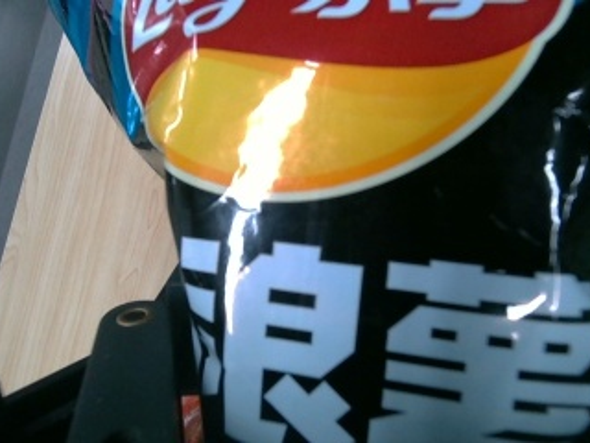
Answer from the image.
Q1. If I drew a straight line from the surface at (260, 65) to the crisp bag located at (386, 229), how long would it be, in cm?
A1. 3.3 centimetres

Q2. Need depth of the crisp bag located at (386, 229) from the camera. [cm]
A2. 6.1 centimetres

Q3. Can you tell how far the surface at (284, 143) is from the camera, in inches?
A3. 2.5 inches

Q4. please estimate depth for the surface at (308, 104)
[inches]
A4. 2.5 inches

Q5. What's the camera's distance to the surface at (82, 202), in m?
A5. 0.391 metres

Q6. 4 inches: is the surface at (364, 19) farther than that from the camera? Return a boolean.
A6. false

